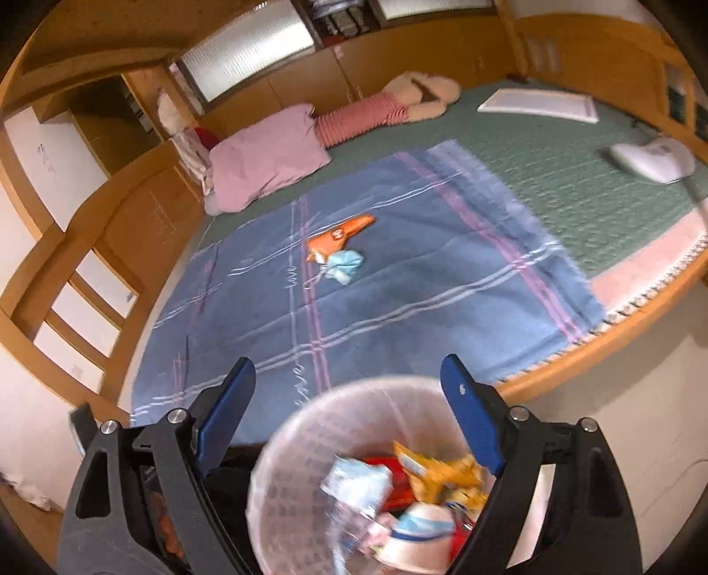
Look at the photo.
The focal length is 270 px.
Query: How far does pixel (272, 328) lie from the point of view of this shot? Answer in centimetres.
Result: 48 centimetres
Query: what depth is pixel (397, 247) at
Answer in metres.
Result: 0.49 metres
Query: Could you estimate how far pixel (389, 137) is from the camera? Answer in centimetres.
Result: 92 centimetres
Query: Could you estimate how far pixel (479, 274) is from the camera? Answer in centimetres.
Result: 38 centimetres
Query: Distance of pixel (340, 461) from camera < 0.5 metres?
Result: yep
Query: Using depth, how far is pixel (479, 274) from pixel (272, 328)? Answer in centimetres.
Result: 37 centimetres
